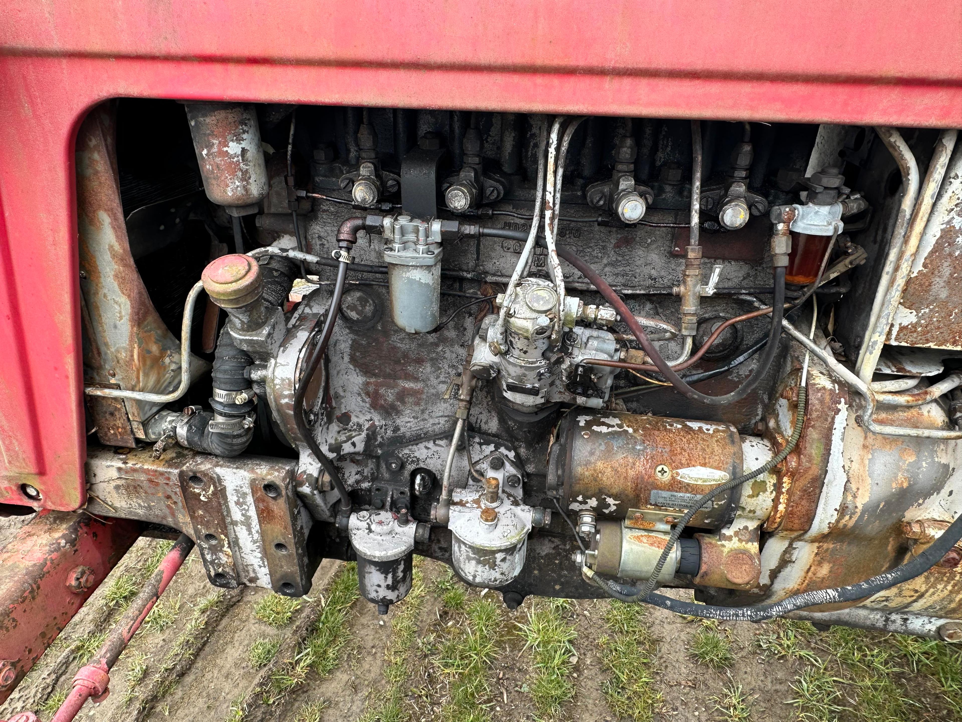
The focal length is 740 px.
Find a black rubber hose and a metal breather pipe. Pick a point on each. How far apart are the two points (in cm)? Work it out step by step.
Black rubber hose: pixel (648, 345), depth ≈ 73.1 cm
Metal breather pipe: pixel (904, 257), depth ≈ 69.0 cm
Offset across the image ≈ 24.2 cm
Depth offset = 73.1 - 69.0 = 4.1 cm
Distance = √(offset across the image² + depth offset²) = √(24.2² + 4.1²) = 24.5 cm
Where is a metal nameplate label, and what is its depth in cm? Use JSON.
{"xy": [676, 500], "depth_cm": 78.4}
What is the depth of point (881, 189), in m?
0.761
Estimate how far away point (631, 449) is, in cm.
78.7
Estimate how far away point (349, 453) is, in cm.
92.3
